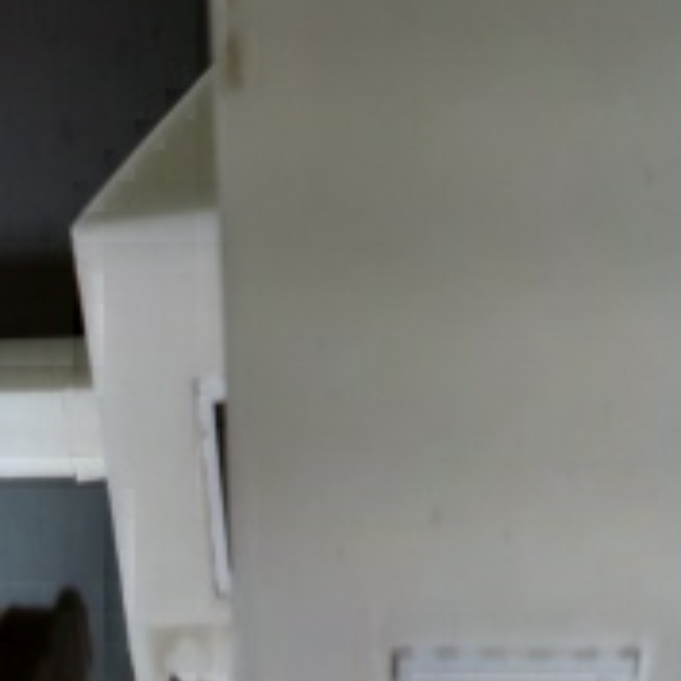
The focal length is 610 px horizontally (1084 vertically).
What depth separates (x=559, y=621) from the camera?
0.215 feet

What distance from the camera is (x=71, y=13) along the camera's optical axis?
225 millimetres

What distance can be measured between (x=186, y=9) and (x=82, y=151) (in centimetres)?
5.3

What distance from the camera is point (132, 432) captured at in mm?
108

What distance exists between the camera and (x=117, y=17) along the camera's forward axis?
8.82 inches

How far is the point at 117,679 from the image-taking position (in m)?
0.284

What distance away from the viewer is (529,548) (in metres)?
0.064

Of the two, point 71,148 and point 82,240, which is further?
point 71,148

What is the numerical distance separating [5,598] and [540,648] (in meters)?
0.278

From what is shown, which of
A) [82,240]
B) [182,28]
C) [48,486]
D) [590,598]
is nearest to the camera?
[590,598]

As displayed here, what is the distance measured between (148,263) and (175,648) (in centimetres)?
4.3

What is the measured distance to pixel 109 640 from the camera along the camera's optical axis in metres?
0.279

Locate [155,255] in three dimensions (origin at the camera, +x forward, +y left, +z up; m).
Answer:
(0.100, 0.030, 0.008)

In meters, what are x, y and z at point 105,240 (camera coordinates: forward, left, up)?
(0.101, 0.038, 0.009)

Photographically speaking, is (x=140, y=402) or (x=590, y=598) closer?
(x=590, y=598)

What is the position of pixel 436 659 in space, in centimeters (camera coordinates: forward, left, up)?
(6.8, -1.1, -2.0)

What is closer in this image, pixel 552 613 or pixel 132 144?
pixel 552 613

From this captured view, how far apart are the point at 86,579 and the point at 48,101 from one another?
117 mm

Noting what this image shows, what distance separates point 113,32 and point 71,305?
0.066 m

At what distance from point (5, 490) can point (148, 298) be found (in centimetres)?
20.4

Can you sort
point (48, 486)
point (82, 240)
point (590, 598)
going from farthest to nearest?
point (48, 486), point (82, 240), point (590, 598)

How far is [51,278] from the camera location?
0.812 ft

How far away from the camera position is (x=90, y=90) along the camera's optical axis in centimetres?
23.1
